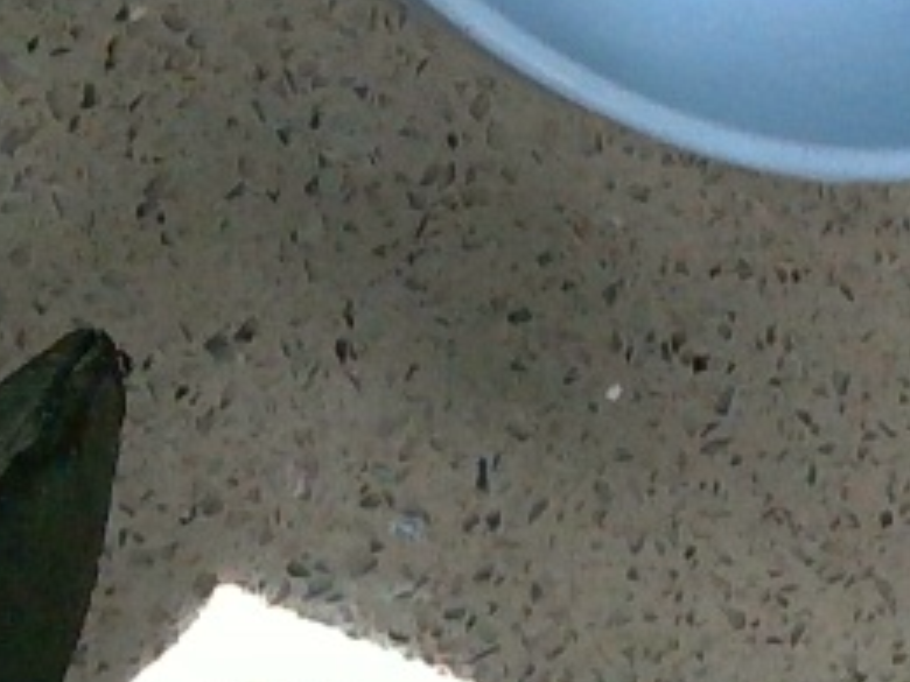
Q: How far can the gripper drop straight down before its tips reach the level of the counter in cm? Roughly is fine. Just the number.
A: 7
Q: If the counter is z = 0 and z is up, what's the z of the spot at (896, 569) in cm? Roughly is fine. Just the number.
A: 0
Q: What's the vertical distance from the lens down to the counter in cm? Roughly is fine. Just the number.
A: 16
